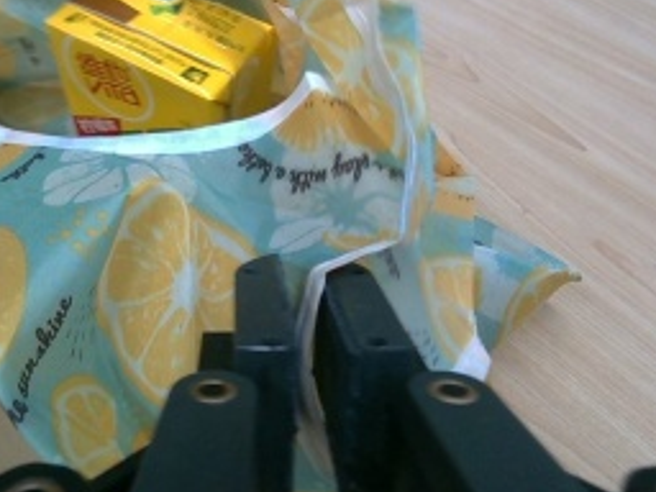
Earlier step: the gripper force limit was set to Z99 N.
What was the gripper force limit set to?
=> The gripper force limit was set to Z99 N.
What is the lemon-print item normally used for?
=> Carrying things
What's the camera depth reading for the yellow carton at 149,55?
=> 16.4 centimeters
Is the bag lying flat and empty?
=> No, there is something inside it.
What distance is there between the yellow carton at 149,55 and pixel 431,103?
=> 20.3 centimeters
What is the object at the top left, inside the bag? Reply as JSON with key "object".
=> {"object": "yellow drink carton"}
